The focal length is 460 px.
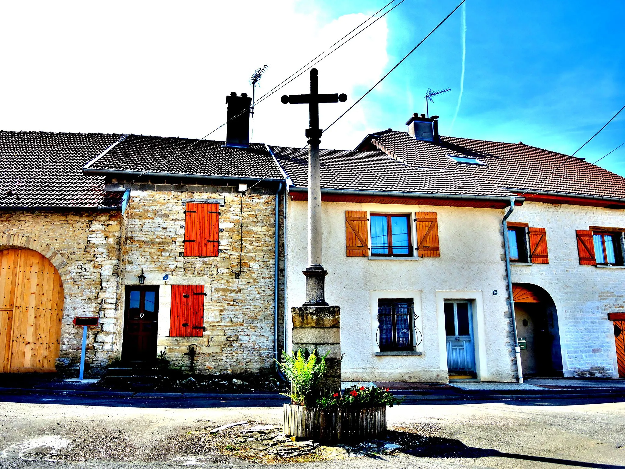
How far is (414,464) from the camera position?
4.90 m

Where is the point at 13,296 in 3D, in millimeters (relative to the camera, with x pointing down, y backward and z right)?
(1517, -11312, -7380)

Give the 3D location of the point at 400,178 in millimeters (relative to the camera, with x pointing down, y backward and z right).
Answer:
(-1568, -12844, 2457)

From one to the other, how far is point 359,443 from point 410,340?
642 centimetres

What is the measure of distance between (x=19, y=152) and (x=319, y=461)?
1341cm

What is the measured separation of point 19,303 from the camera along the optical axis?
11312 mm

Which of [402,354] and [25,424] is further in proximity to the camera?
[402,354]

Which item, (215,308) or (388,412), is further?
(215,308)

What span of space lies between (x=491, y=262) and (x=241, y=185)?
7.06 m

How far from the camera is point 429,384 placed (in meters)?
11.1

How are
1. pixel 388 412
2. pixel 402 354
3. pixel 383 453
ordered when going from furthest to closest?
1. pixel 402 354
2. pixel 388 412
3. pixel 383 453

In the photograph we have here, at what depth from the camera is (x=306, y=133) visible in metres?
7.27

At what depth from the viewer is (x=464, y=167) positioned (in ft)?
48.3

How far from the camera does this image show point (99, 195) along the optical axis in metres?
11.5

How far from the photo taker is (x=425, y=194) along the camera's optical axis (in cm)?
1198

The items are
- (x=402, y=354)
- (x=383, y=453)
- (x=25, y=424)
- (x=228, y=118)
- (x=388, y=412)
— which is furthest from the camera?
(x=228, y=118)

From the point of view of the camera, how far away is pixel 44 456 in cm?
493

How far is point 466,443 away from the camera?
225 inches

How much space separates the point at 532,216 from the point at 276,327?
26.6ft

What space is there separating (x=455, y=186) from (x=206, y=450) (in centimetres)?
968

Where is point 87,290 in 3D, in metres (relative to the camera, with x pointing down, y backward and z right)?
(1.33, -10.98, -5.39)

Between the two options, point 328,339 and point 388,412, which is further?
point 388,412

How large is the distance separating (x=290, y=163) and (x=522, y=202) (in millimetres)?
6560
